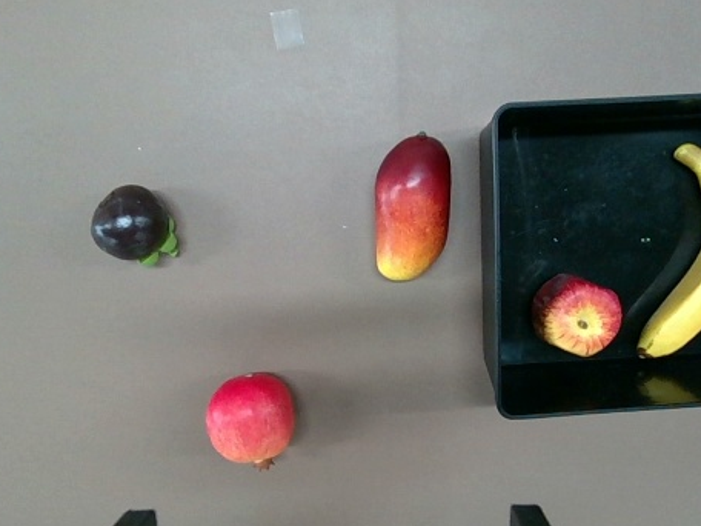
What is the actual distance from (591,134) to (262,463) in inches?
16.27

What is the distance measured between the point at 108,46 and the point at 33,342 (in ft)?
0.898

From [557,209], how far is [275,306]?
27.0 cm

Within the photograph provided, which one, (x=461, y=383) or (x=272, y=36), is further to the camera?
(x=461, y=383)

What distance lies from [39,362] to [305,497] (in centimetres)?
28.3

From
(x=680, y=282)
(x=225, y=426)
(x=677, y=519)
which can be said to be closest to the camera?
(x=225, y=426)

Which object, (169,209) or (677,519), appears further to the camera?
(677,519)

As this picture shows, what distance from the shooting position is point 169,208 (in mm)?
536

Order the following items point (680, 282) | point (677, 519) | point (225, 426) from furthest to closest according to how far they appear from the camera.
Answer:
point (677, 519) > point (680, 282) > point (225, 426)

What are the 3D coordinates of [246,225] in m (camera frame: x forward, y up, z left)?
(0.538, 0.033, 0.092)

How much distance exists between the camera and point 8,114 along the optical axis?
52.6cm

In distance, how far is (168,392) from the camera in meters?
0.565

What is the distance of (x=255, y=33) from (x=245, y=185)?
0.127 m

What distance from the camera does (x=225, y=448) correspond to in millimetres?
507

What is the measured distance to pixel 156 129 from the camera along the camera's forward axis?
20.69 inches

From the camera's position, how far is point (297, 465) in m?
0.574

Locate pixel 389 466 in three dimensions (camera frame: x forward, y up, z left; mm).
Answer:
(573, -200, -39)

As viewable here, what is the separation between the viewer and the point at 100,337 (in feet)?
1.827

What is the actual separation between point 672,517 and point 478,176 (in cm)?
40.2

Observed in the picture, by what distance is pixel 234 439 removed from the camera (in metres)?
0.501

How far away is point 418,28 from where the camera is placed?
50.9 centimetres

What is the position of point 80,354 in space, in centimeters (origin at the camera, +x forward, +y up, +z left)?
(56.0, -8.6, 25.1)
